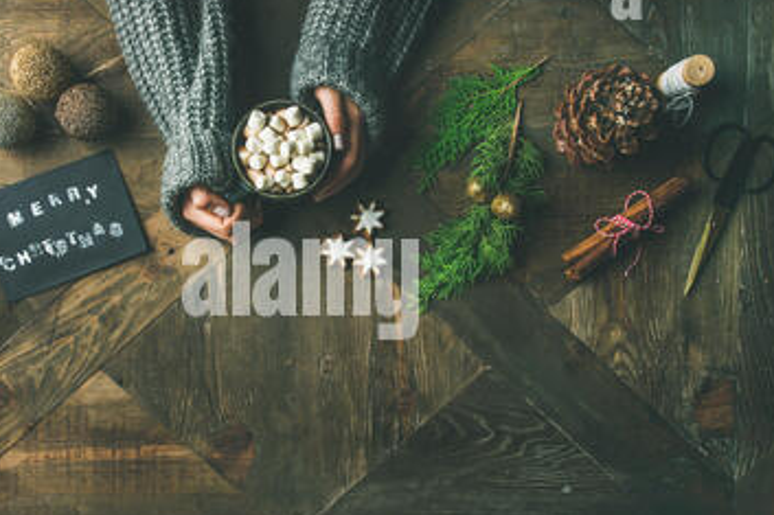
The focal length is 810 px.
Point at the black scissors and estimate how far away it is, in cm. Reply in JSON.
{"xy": [731, 187], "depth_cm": 77.1}
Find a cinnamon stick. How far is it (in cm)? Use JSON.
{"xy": [632, 213], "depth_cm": 76.6}
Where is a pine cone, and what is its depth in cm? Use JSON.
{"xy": [606, 115], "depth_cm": 72.6}
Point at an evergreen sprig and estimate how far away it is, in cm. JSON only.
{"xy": [494, 172], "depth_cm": 76.2}
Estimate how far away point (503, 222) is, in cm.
76.1
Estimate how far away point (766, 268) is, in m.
0.782
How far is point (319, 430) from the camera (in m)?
0.785
